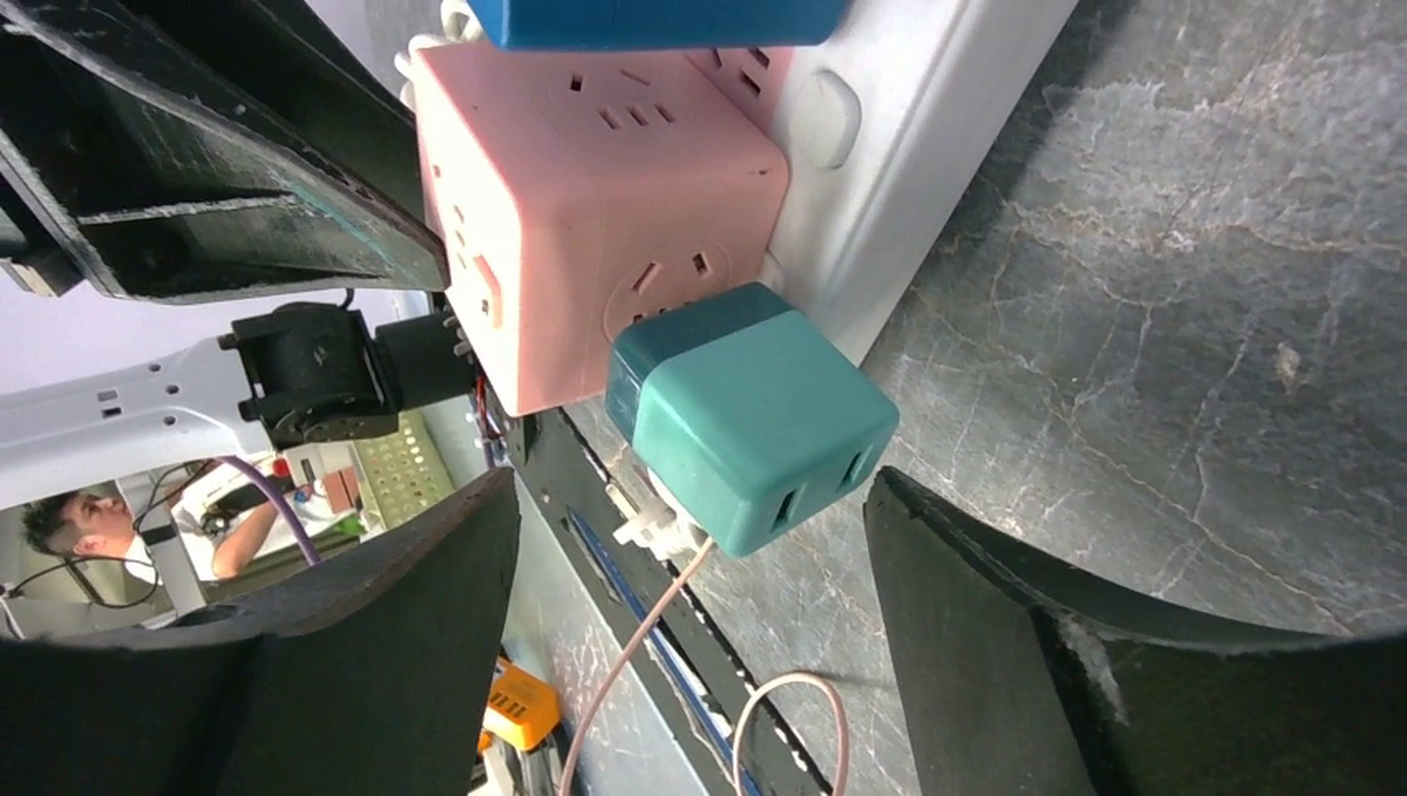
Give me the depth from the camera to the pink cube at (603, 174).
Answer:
4.9 inches
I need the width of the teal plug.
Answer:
1.8 inches
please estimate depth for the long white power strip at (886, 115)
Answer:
4.8 inches
